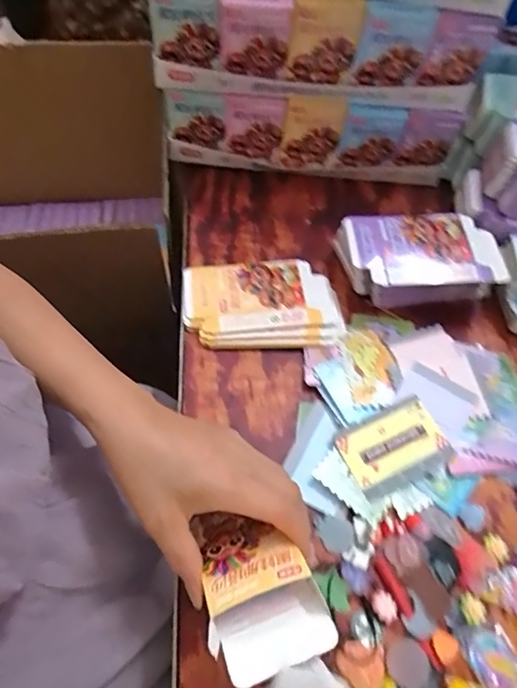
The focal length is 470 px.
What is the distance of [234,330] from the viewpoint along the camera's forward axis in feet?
1.495

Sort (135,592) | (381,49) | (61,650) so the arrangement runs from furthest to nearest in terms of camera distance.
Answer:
(381,49), (135,592), (61,650)

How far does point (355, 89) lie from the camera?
0.486 meters

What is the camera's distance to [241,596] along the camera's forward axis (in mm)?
283

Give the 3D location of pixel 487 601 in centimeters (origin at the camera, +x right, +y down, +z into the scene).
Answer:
(17.1, 19.3, 35.3)

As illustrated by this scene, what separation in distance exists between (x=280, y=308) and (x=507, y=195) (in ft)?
0.879

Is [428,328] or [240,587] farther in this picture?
[428,328]

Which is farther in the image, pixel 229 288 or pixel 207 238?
pixel 207 238

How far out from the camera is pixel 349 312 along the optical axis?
48.6cm

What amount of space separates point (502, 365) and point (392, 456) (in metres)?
0.161

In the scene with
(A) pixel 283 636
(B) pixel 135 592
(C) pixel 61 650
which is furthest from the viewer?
(B) pixel 135 592

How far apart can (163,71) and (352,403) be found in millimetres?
383

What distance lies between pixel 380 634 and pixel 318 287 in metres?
0.307

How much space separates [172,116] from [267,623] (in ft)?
1.643

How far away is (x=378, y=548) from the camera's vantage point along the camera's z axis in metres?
0.370

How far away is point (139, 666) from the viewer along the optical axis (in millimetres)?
362

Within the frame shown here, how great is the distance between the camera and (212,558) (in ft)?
1.027

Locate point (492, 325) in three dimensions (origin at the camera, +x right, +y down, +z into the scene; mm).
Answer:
(242, -19, 489)

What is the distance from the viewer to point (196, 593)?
303 mm

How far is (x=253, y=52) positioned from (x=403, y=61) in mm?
145

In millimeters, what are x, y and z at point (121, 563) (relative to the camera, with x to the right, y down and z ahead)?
(-106, 171, 366)

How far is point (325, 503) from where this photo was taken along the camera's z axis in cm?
38.3
